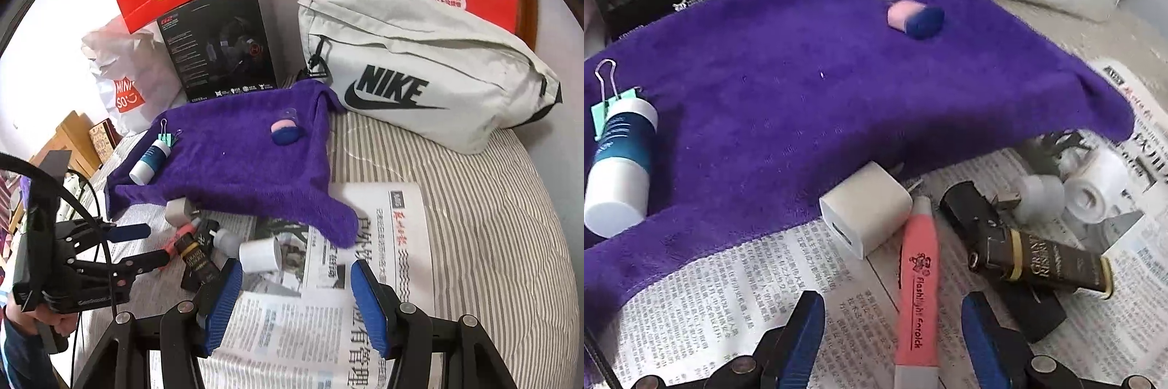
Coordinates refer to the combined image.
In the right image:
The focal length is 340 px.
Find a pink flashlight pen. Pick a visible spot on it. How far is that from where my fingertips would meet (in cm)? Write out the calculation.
Where the fingertips would meet: at (892, 301), depth ≈ 13.1 cm
Pink flashlight pen: at (918, 299), depth ≈ 12.7 cm
Ahead = object depth - fingertip depth = 12.7 - 13.1 = -0.4 cm
Right of the fingertips ≈ 1.0 cm
Down from the fingertips ≈ -0.1 cm
Distance = √(ahead² + right² + down²) = √((-0.4)² + 1.0² + (-0.1)²) = 1.1 cm
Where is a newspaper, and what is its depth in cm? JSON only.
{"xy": [766, 271], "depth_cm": 14.1}
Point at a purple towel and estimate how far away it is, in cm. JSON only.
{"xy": [800, 95], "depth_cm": 19.0}
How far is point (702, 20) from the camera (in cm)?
20.9
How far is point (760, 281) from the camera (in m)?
0.14
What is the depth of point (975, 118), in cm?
15.3
